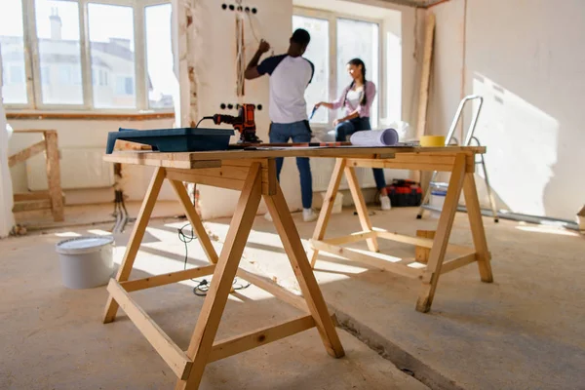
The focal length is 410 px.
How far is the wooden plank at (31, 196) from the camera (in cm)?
412.5
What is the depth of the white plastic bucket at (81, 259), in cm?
213.5
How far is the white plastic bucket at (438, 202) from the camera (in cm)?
437.1
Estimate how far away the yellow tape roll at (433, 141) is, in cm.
195.1
